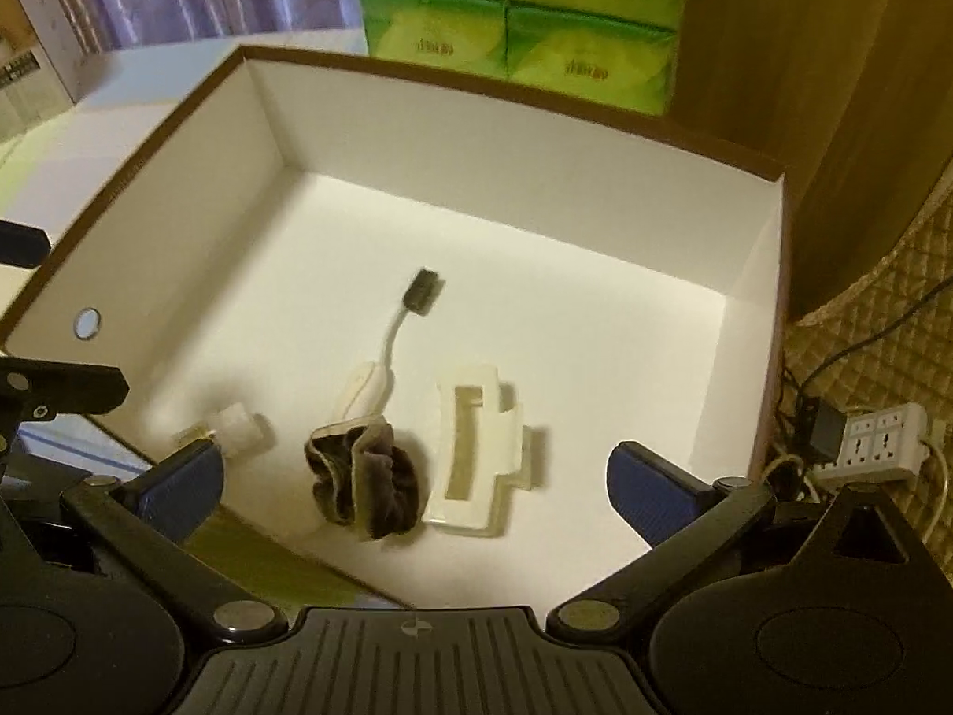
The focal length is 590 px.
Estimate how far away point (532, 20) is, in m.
0.41
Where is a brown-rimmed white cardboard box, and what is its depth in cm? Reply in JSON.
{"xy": [607, 252], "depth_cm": 36.6}
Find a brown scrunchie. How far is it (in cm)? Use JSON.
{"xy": [367, 479], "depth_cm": 26.0}
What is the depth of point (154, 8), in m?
1.41
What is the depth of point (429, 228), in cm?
39.9
